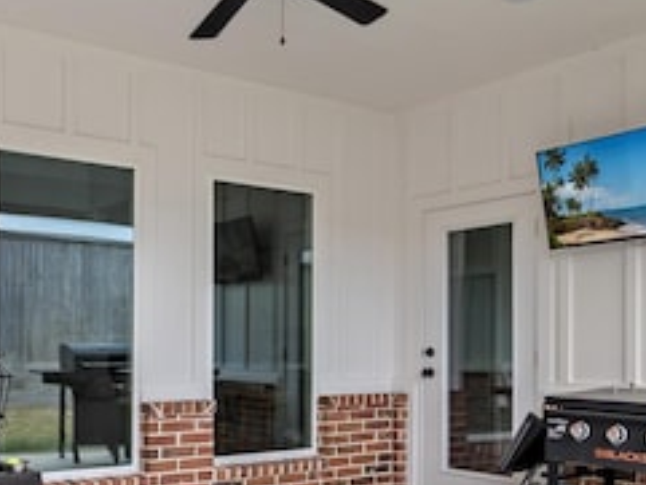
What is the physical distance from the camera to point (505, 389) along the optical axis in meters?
5.85

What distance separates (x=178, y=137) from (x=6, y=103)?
1.16 m

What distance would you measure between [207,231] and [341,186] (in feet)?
4.14

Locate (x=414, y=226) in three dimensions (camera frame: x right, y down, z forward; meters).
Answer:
(0.68, -0.10, 6.63)

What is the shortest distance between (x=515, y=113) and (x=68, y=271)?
10.3ft

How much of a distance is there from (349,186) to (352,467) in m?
2.13

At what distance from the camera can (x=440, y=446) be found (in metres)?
6.23

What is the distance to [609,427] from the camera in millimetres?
4366

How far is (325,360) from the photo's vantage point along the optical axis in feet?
20.3

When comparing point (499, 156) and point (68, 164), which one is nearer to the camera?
point (68, 164)

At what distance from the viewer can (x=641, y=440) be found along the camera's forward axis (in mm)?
4213

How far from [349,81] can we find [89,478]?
3.19m

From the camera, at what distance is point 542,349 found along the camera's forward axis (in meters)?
5.60

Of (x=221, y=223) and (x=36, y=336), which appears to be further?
(x=221, y=223)

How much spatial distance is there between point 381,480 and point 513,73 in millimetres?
3071

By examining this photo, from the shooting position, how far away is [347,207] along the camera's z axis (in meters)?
6.50

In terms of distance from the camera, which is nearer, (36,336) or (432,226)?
(36,336)

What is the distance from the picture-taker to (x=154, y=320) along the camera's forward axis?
5333mm

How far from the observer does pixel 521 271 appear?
5.83 metres

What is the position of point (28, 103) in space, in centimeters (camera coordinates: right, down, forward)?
(-174, -80, 494)

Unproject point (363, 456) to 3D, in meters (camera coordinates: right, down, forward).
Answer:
(0.30, 1.64, 6.30)
